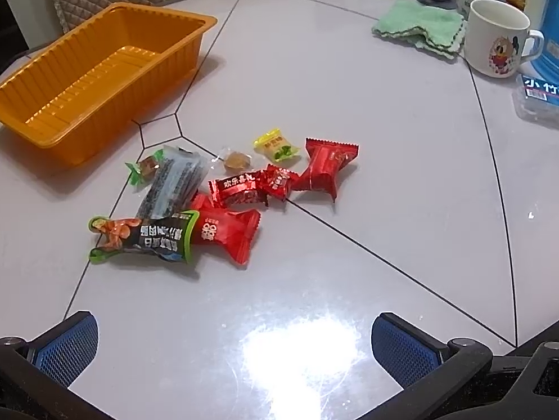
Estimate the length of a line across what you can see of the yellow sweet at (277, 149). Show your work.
Physical span ≈ 4.5 cm
Edges: (261, 135), (293, 164)
Span in the image = √((293 - 261)² + (164 - 135)²) = 43 px
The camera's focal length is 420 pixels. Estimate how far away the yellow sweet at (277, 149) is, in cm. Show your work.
Depth = focal length · physical span / span in the image = 420 · 4.5 / 43 = 44.0 cm
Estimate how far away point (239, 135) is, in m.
0.449
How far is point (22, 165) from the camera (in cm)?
48.1
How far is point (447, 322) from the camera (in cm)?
29.2
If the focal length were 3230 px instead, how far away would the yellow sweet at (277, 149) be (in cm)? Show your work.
Depth = focal length · physical span / span in the image = 3230 · 4.5 / 43 = 338.0 cm
